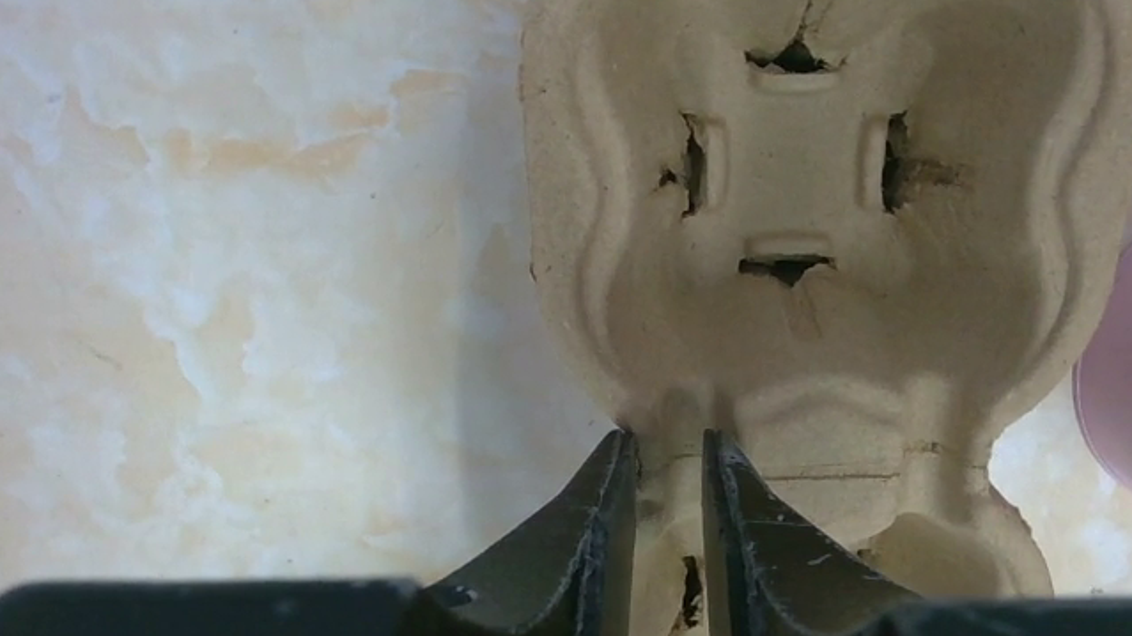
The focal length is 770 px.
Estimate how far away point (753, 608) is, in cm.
7.6
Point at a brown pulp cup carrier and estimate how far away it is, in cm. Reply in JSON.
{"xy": [828, 160], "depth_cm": 16.6}
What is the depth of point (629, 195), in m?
0.13
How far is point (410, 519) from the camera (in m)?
0.23
